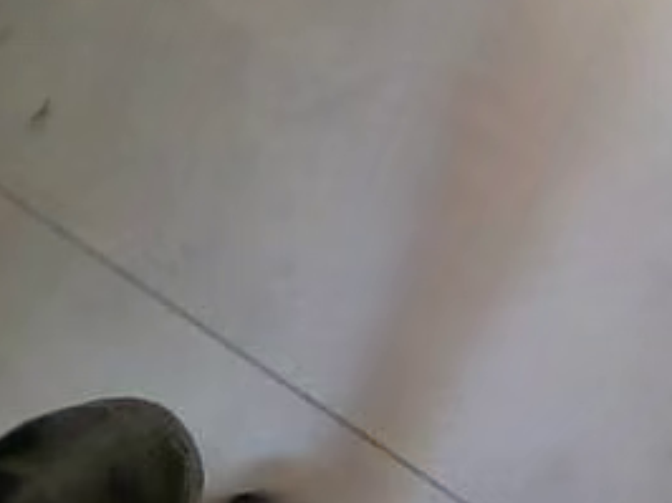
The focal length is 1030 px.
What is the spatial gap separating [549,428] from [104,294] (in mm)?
288

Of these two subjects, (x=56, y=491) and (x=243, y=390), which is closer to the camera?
(x=56, y=491)

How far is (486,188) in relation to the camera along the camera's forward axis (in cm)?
63.2

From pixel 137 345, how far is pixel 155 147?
0.402ft

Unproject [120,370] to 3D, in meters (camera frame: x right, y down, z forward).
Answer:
(-0.133, 0.075, 0.638)

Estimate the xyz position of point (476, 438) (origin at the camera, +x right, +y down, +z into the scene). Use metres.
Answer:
(0.086, 0.115, 0.608)

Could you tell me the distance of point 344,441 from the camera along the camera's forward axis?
2.006 ft

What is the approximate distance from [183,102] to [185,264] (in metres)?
0.100

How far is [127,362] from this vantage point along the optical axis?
0.638m

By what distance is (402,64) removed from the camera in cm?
63.8

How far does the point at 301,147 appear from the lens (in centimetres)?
64.1

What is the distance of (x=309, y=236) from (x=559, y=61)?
0.622 ft

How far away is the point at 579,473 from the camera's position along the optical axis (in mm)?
600

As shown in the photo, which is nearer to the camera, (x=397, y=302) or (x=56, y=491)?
(x=56, y=491)

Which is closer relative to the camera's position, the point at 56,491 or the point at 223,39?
the point at 56,491

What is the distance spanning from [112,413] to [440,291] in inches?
21.10

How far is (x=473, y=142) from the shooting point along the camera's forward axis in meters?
0.634

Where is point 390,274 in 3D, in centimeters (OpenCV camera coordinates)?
(3.5, 1.5, 63.2)

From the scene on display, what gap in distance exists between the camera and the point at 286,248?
0.647 m

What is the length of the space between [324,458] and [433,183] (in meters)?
0.183

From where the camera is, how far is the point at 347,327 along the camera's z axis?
62.4 cm
